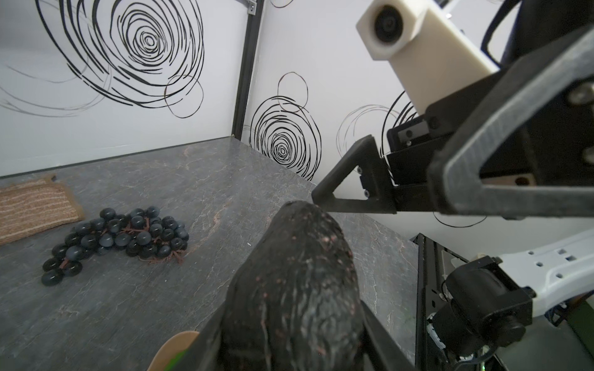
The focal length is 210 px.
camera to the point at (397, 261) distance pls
Somewhere near 0.496 meters.

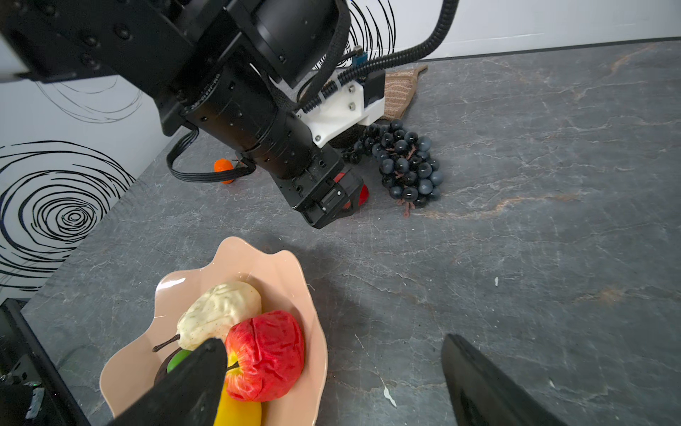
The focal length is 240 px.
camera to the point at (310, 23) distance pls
Somewhere near 0.144 meters.

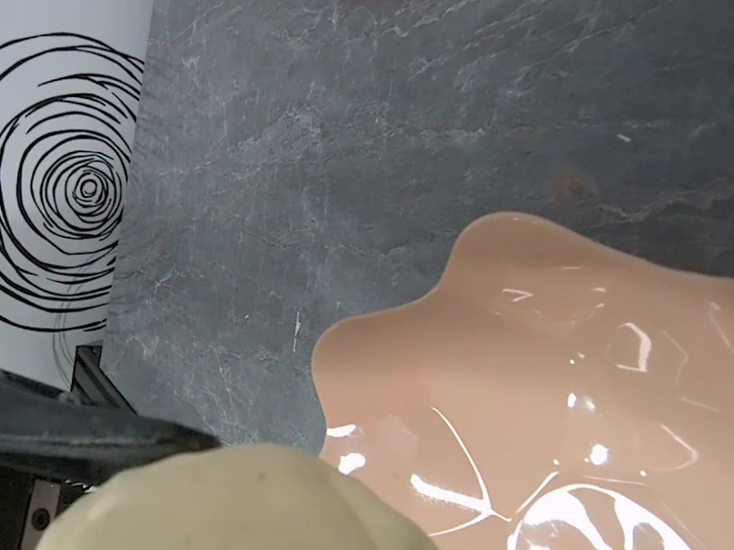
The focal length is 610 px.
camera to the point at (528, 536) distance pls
Somewhere near 0.270 meters.

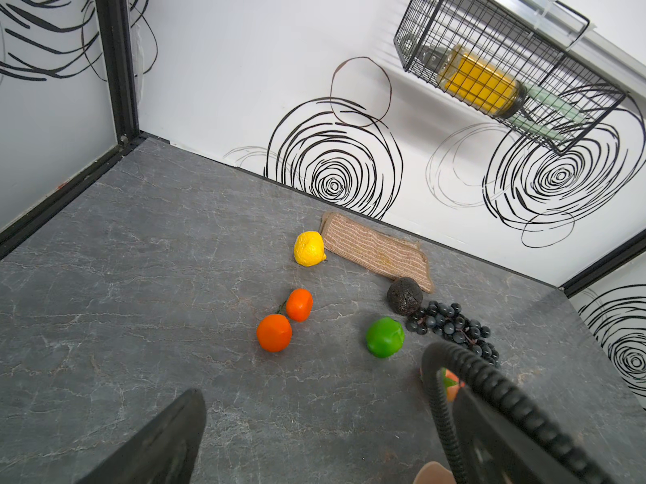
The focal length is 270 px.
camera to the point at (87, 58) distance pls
Somewhere near 0.440 meters.

